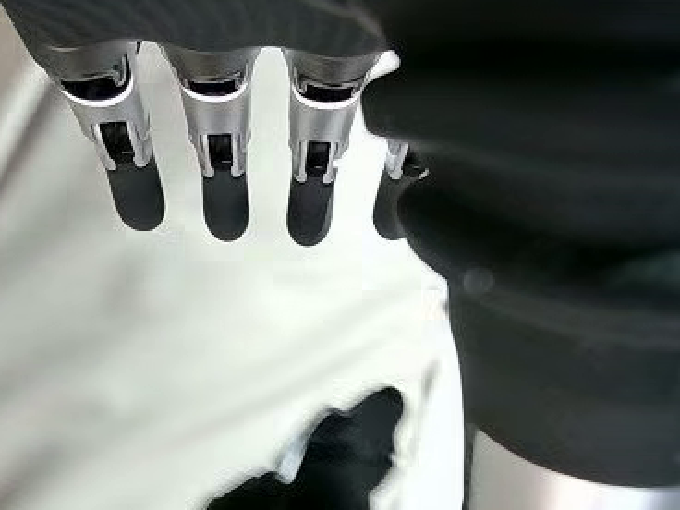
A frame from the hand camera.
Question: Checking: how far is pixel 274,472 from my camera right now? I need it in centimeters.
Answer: Around 40.6cm.

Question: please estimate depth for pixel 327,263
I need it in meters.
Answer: Around 0.465m.

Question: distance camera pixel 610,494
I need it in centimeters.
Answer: Pixel 610,494 sits about 6.2cm away.

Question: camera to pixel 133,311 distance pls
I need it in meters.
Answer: 0.354m, roughly.

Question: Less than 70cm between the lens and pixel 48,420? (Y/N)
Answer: Y

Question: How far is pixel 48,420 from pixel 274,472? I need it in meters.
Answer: I'd say 0.167m.

